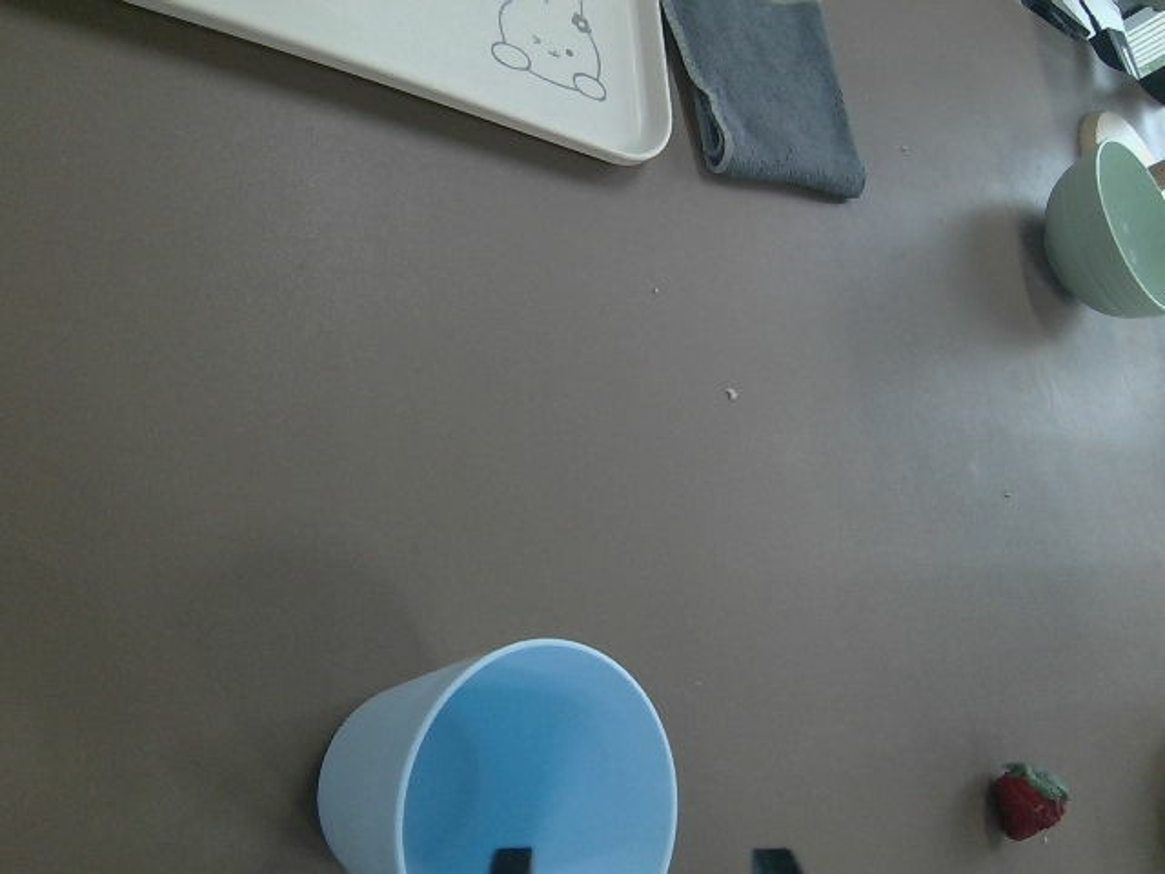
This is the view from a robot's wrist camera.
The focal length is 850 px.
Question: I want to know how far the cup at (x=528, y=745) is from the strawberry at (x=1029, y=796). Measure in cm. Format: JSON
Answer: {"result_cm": 28.4}

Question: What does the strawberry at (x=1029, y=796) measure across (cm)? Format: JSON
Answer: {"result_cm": 3.2}

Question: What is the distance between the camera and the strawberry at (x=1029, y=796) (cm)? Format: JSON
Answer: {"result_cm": 40.4}

